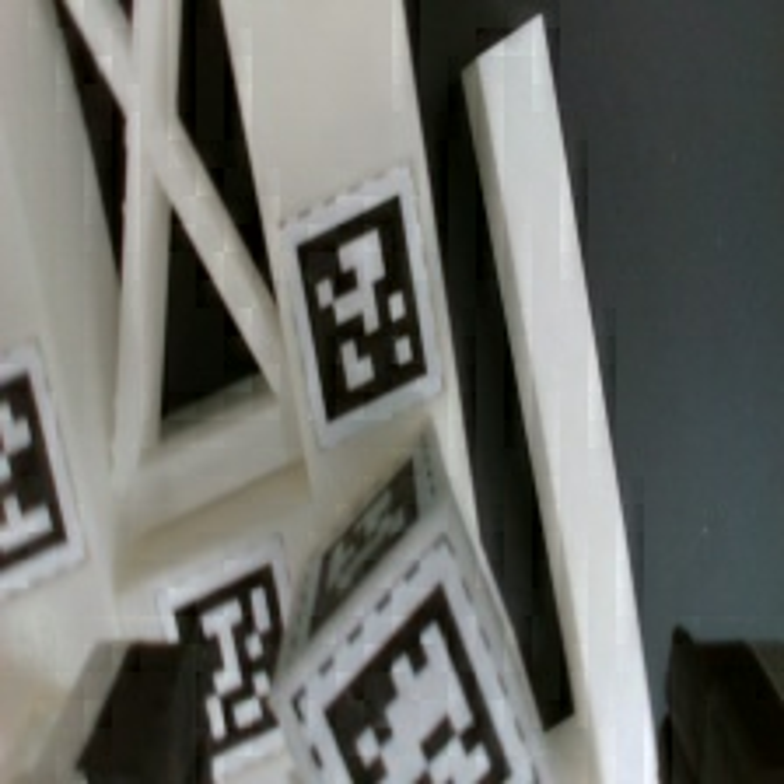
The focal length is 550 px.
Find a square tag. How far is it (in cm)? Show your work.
Position in the image: (362, 309)
Edge pixels: (295, 318), (429, 294)
Apparent size = √((429 − 295)² + (318 − 294)²) = 136 px
True size ≈ 2.5 cm
Distance = focal length × true size ÷ apparent size = 550 × 2.5 ÷ 136 = 10.1 cm
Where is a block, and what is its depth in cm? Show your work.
Position in the image: (400, 666)
Edge pixels: (276, 680), (498, 603)
Apparent size = √((498 − 276)² + (680 − 603)²) = 235 px
True size ≈ 3.2 cm
Distance = focal length × true size ÷ apparent size = 550 × 3.2 ÷ 235 = 7.5 cm
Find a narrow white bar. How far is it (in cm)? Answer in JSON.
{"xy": [509, 92], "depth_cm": 16.6}
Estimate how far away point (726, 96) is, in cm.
19.9
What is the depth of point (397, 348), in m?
0.10
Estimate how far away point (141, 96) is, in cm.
10.3
